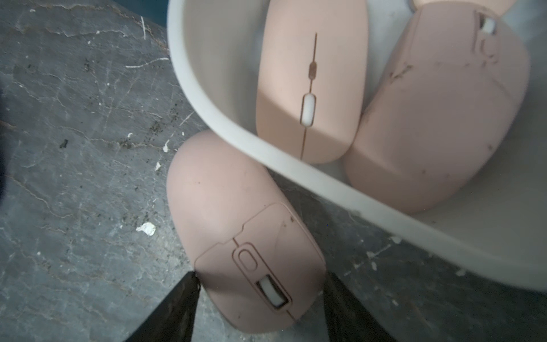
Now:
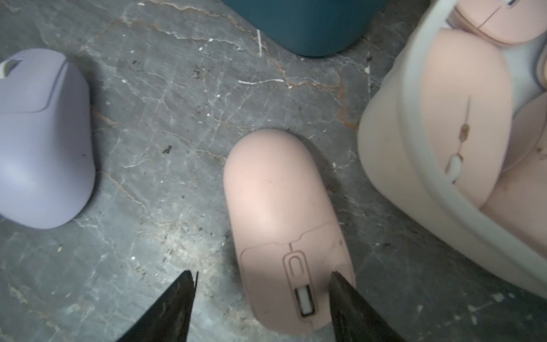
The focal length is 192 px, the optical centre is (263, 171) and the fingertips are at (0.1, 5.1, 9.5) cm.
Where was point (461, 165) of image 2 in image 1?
[315, 103]
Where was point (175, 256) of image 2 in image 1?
[77, 246]
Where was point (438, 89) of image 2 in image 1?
[286, 34]
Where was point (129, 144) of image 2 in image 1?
[29, 144]
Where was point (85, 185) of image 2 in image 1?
out of view
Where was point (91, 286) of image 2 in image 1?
[2, 286]
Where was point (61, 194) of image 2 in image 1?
out of view
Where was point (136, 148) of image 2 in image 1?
[35, 147]
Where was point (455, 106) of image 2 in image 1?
[303, 46]
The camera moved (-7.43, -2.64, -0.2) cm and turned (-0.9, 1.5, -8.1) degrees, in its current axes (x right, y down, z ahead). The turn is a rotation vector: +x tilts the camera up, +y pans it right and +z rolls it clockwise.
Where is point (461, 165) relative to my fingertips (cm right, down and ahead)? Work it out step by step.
Match in image 1: (315, 103)
Lens distortion: small
Corrected for the turn = (315, 103) rotated by (0.9, -1.5, 8.1) degrees = (319, 108)
Disparity in x = 319 - 461 = -142 px
Pixels from centre = 319 - 263 = 56 px
Depth = (focal length * move right - pixels from centre * move ahead) / disparity = (192 * (-7.43) - 56 * (-0.2)) / (-142) = (-1426.56 - (-11.2)) / (-142) = -1415.36 / (-142) = 10.0 cm
Right of the camera = (x - centre x) * depth / focal length = (461 - 263) * 10.0 / 192 = 10.3 cm
Down from the camera = (y - centre y) * depth / focal length = (165 - 171) * 10.0 / 192 = -0.3 cm
Offset = (right, down, depth) - fingertips = (10.3, -0.3, 10.0) - (0.1, 5.1, 9.5) = (10.2, -5.4, 0.5) cm
Between the fingers? no
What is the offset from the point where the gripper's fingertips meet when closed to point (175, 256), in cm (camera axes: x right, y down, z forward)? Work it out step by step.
Match in image 1: (77, 246)
Lens distortion: small
Corrected for the turn = (77, 246) rotated by (0.9, -1.5, 8.1) degrees = (59, 217)
Disparity in x = 59 - 175 = -116 px
Pixels from centre = 59 - 263 = -204 px
Depth = (focal length * move right - pixels from centre * move ahead) / disparity = (192 * (-7.43) - (-204) * (-0.2)) / (-116) = (-1426.56 - 40.8) / (-116) = -1467.36 / (-116) = 12.6 cm
Right of the camera: about -5.8 cm
Down from the camera: about 5.3 cm
Offset = (right, down, depth) - fingertips = (-5.8, 5.3, 12.6) - (0.1, 5.1, 9.5) = (-5.9, 0.2, 3.1) cm
Between the fingers? no
